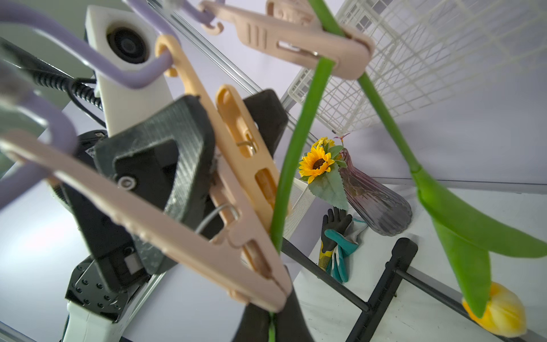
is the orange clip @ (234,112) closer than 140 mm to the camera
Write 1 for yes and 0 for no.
1
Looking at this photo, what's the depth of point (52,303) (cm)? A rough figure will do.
59 cm
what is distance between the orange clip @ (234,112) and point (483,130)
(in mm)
417 mm
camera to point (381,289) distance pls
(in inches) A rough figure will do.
15 in
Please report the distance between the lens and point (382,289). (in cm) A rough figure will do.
38 cm
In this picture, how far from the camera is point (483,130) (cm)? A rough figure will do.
30 cm
